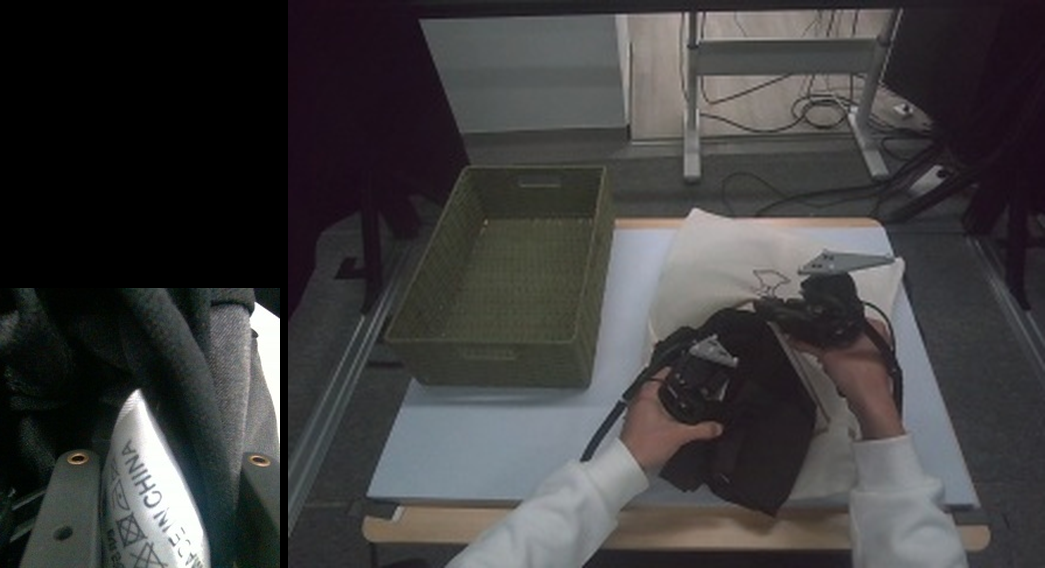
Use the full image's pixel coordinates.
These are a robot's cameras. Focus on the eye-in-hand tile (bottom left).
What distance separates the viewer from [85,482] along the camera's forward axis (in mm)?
68

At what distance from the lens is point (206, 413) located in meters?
0.064

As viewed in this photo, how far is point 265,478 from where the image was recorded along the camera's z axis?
2.74 inches

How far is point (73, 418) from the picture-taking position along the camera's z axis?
0.394 feet

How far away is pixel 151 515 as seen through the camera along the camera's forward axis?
0.196ft

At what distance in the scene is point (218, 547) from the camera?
0.216 feet

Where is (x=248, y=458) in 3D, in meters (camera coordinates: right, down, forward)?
(0.034, 0.010, 0.079)

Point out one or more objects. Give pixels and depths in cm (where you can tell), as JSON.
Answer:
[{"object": "white care label", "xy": [147, 503], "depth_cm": 6.0}, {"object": "black garment", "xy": [164, 376]}]

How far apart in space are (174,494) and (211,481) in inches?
0.42

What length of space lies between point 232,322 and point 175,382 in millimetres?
32

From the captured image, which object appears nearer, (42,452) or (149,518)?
(149,518)

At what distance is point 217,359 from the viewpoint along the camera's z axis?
3.38 inches

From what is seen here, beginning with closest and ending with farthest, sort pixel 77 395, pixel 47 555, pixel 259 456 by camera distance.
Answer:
pixel 47 555, pixel 259 456, pixel 77 395

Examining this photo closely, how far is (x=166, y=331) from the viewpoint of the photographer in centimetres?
7.2

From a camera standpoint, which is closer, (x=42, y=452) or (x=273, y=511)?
(x=273, y=511)

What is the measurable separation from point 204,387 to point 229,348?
0.078 ft

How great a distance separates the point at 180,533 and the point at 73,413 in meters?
0.080

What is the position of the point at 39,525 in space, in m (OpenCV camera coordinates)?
(-0.022, 0.021, 0.054)
